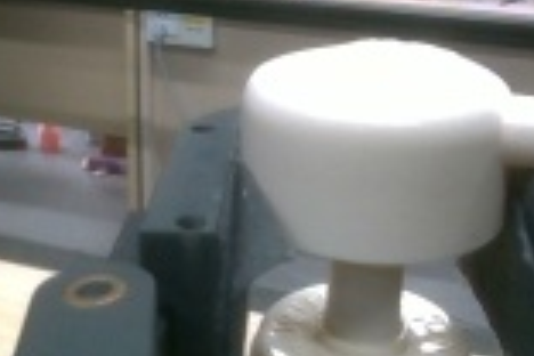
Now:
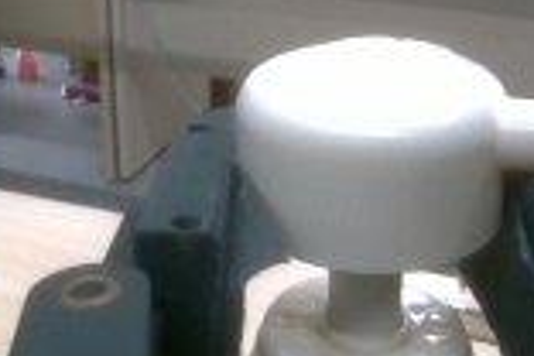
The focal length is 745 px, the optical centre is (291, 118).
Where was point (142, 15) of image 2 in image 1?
[169, 94]
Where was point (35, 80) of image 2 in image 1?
[57, 152]
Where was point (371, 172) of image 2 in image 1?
moved
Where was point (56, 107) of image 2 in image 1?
[78, 179]
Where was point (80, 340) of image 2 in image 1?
on the gripper
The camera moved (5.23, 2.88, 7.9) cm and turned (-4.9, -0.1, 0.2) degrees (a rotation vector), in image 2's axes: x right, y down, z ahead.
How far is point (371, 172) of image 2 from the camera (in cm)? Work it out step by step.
In image 1: it moved, so can't triangulate
Depth by eye ≈ 8.1 cm
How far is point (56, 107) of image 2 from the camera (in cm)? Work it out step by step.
In image 1: (78, 179)
Lens distortion: small
Corrected for the turn = (78, 179) rotated by (4.9, 0.1, -0.2) degrees = (80, 116)
Shift in x = 80 - 56 = 24 px
Pixels from centre = 80 - 291 = -211 px
Depth = (focal length · move right - pixels from centre · move ahead) / shift = (745 · 5.23 - (-211) · 7.9) / 24 = (3896.35 - (-1666.9)) / 24 = 5563.25 / 24 = 231.8 cm
